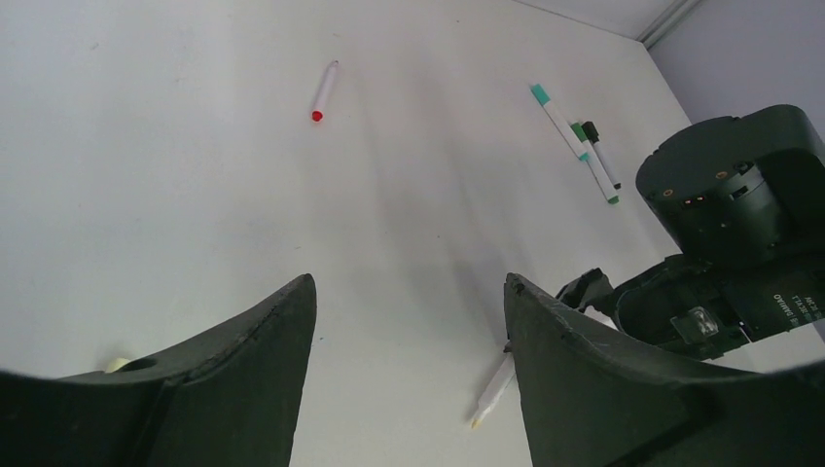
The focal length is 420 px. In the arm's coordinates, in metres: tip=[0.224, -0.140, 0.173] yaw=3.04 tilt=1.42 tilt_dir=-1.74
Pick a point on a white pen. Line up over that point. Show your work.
White pen: at (488, 399)
Where the gripper would land: (309, 375)
Error right in the image ≈ 0.142 m
Error up in the image ≈ -0.007 m
Image right, in the arm's axes = (cos(yaw), sin(yaw)) = (cos(3.04), sin(3.04)) = (-0.995, 0.101)
Image up, in the arm's axes = (-sin(yaw), cos(yaw)) = (-0.101, -0.995)
Move = error right * image right + error up * image up = 0.142 * (-0.995, 0.101) + (-0.007) * (-0.101, -0.995) = (-0.141, 0.021) m
New position = tip + move = (0.224, -0.140) + (-0.141, 0.021) = (0.083, -0.119) m
Length of the move = sqrt((-0.141)^2 + 0.021^2) = 0.143 m
Already lined up (within 0.02 m)? 0.143 >= 0.02, so no
